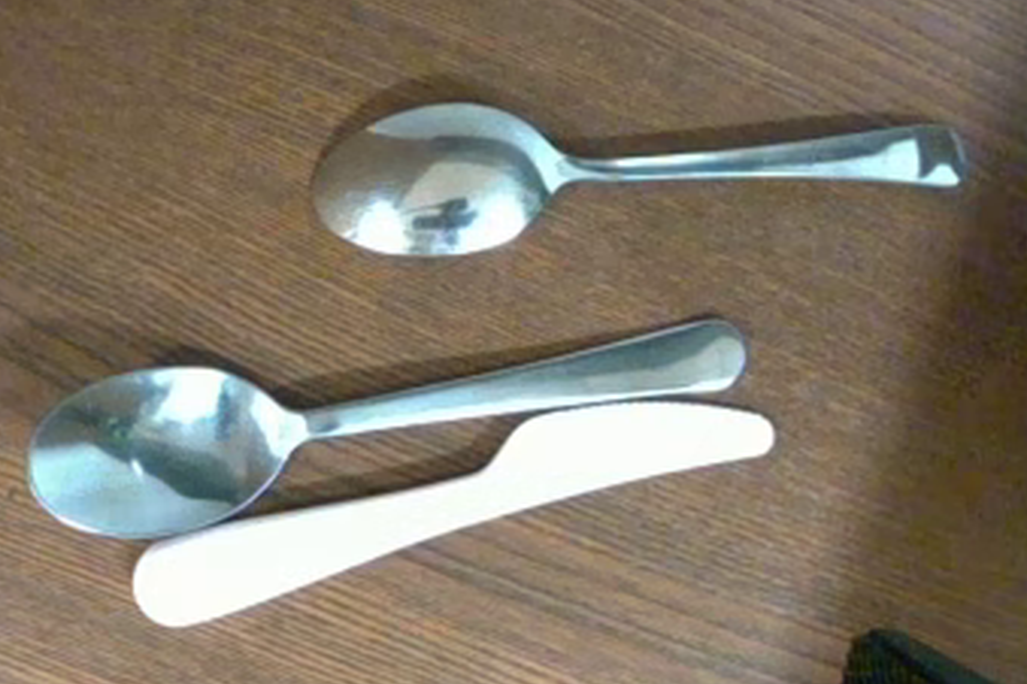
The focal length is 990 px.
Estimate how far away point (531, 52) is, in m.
0.284
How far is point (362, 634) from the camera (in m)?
0.257
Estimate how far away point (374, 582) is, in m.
0.259
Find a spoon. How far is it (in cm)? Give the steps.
Position in the image: (165, 446)
Edges: (32, 473), (744, 355)
Size in pixels = √((744 − 32)² + (473 − 355)²) = 722 px
Actual size ≈ 19.1 cm
Depth = focal length × actual size / size in pixels = 990 × 19.1 / 722 = 26.2 cm
